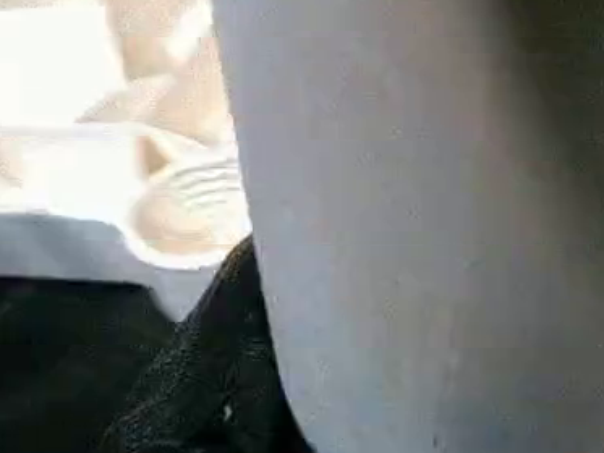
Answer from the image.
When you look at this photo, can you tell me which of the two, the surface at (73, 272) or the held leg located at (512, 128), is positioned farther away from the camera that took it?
the surface at (73, 272)
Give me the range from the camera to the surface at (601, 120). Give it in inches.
1.5 inches
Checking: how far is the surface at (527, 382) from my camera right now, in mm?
56 millimeters
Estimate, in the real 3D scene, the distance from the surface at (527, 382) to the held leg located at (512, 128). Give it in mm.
27 millimeters
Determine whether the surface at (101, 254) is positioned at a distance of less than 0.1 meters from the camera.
no
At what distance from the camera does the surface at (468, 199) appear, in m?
0.044 meters
